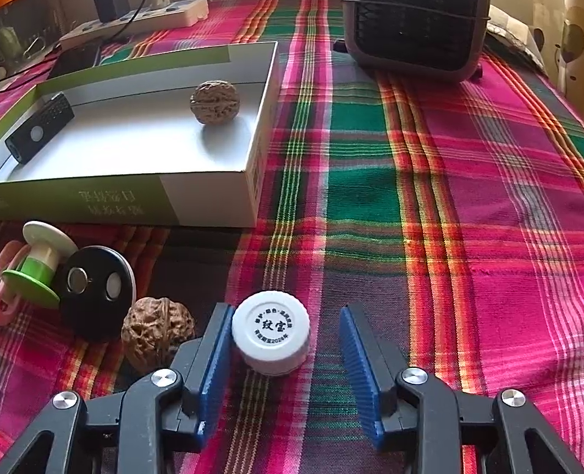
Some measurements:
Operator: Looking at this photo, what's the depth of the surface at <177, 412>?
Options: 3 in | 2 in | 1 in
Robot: 3 in
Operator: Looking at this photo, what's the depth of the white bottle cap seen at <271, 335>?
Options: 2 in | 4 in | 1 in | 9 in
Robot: 4 in
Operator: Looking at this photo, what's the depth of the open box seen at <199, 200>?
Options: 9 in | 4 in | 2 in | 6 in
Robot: 6 in
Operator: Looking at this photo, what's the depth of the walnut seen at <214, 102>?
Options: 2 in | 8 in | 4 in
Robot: 8 in
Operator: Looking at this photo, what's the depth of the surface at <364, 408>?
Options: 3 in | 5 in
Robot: 3 in
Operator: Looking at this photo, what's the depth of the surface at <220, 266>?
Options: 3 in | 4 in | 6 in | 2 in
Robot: 6 in
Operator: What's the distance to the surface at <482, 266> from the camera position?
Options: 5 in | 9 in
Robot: 5 in
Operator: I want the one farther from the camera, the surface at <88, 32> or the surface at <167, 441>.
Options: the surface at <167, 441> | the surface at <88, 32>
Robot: the surface at <88, 32>
